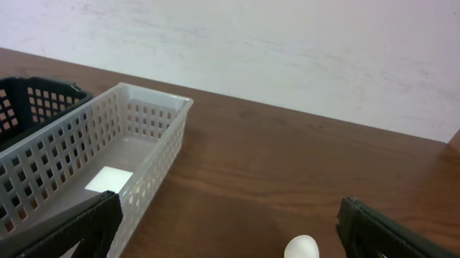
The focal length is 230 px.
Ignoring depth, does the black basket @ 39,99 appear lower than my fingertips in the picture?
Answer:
No.
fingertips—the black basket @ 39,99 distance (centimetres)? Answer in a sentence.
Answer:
The gap from the gripper tips to the black basket @ 39,99 is around 37.5 centimetres.
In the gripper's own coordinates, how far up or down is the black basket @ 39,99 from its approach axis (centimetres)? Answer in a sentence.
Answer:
In the gripper's own frame, the vertical correction needed to align with the black basket @ 39,99 is 3.1 centimetres down.
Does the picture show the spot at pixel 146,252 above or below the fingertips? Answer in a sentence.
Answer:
In the picture, the spot at pixel 146,252 is below the fingertips.
